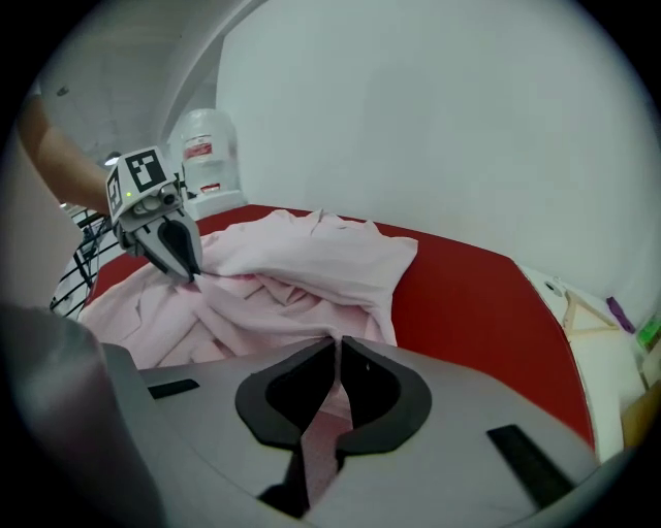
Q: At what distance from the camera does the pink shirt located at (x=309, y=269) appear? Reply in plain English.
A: The pink shirt located at (x=309, y=269) appears at a camera distance of 21.0cm.
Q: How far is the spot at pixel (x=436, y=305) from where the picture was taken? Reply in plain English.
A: The distance between the lens and the spot at pixel (x=436, y=305) is 18.6cm.
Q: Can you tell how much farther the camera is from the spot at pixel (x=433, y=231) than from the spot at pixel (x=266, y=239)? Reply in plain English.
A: Seen from the camera, the spot at pixel (x=433, y=231) lies further off than the spot at pixel (x=266, y=239) by about 10.5cm.
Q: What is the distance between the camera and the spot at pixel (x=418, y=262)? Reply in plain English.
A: The camera sees the spot at pixel (x=418, y=262) at a depth of 28.3cm.
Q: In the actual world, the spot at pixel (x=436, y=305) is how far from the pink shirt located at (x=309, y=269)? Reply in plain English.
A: A string stretched from the spot at pixel (x=436, y=305) to the pink shirt located at (x=309, y=269) would measure 18.0cm.
